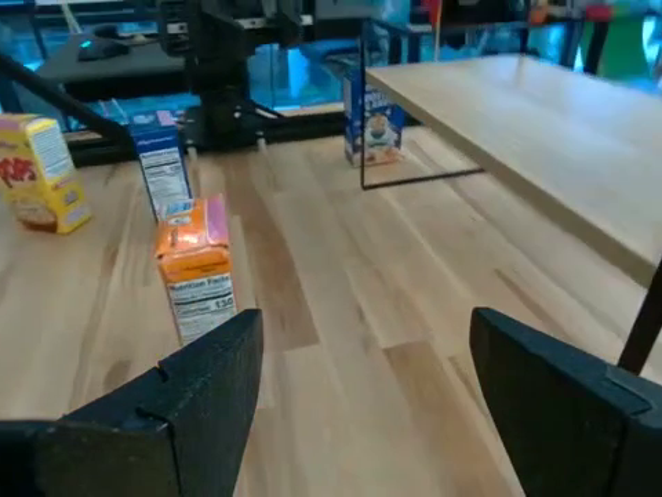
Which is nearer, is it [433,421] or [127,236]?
[433,421]

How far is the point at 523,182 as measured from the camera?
0.256 metres

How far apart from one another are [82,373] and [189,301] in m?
0.143

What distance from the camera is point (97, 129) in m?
0.648

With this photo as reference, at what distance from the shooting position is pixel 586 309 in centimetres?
37.6

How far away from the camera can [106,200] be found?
573mm

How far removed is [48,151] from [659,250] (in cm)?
52.3

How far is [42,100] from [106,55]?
1.657 feet

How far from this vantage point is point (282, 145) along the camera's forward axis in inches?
28.16

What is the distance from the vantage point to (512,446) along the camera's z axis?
8.7cm

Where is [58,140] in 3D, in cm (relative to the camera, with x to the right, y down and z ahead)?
(-29.0, -11.5, 47.1)

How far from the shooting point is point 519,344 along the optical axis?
83 millimetres

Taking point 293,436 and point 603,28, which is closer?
point 293,436

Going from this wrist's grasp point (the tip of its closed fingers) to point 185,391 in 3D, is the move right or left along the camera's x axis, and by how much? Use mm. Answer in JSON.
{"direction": "left", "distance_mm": 32}

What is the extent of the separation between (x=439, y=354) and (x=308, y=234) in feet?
0.685

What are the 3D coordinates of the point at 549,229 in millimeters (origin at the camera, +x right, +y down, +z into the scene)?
(236, -20, 482)

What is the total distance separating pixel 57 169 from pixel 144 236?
0.114 metres

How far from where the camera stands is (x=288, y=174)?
62.2 centimetres

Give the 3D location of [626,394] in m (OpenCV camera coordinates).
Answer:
(0.043, 0.021, 0.064)

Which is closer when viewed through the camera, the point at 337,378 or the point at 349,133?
the point at 337,378

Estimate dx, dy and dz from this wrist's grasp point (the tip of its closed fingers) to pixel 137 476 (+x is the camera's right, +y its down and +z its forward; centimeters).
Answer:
(-3.3, 0.8, -5.8)

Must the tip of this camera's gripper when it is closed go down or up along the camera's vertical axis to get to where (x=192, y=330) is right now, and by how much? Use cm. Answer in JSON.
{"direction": "down", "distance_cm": 3.1}

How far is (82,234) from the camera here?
50.4 cm

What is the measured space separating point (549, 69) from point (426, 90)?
0.508 feet

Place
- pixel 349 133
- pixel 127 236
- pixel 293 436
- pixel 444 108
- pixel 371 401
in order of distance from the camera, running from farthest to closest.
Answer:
pixel 349 133, pixel 127 236, pixel 444 108, pixel 371 401, pixel 293 436

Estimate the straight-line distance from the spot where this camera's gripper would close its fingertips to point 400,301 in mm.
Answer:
288

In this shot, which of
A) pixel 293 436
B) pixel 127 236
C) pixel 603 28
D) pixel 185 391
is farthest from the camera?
pixel 603 28
